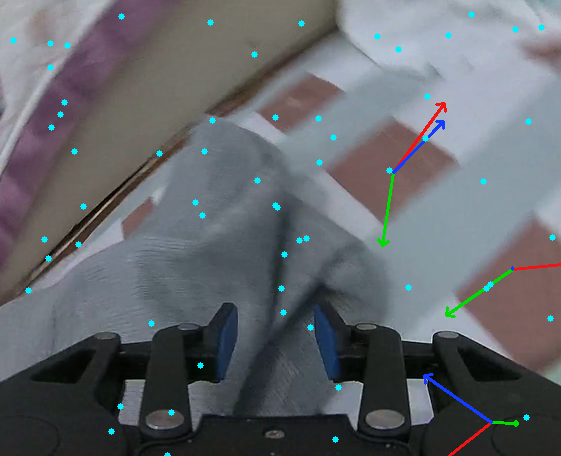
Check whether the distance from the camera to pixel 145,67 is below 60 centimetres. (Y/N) Y
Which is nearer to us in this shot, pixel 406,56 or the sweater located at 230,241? the sweater located at 230,241
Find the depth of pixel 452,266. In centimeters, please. 16.3 centimetres
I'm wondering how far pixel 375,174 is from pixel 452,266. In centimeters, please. 7.6 centimetres
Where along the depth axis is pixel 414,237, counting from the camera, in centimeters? 18.2 centimetres
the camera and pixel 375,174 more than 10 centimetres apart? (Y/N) Y
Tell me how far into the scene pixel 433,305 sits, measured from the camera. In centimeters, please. 15.8 centimetres
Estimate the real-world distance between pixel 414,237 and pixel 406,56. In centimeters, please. 16.5 centimetres
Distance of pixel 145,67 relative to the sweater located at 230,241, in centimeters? 28.1 centimetres
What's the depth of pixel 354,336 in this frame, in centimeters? 9.4 centimetres
